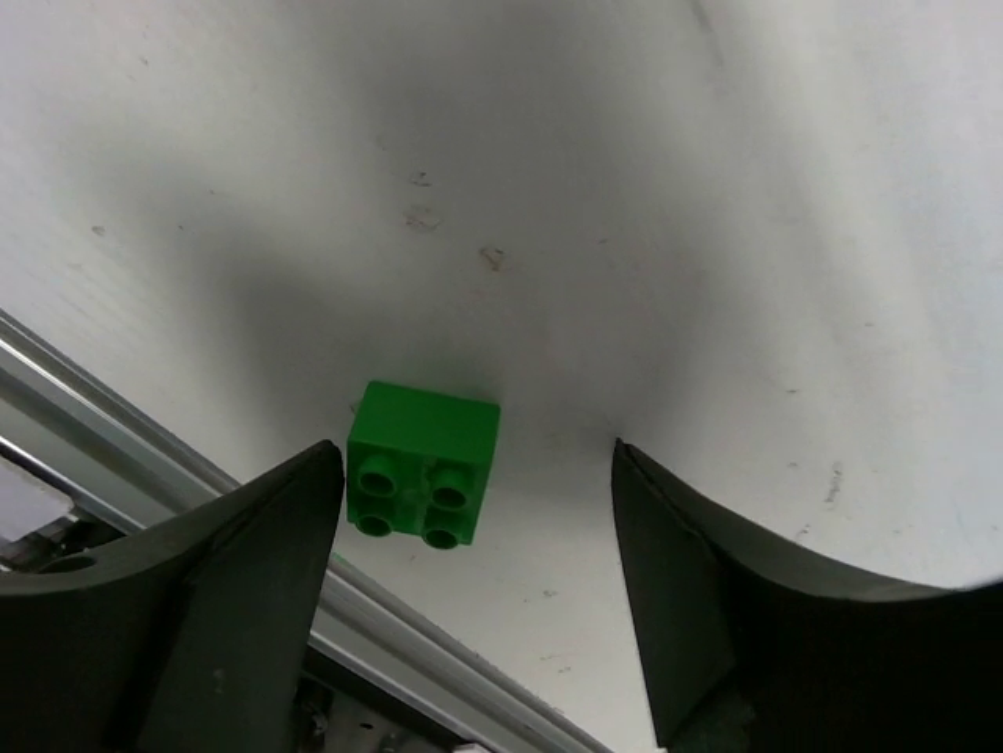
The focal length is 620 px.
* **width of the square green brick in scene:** 3 cm
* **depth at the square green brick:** 13 cm
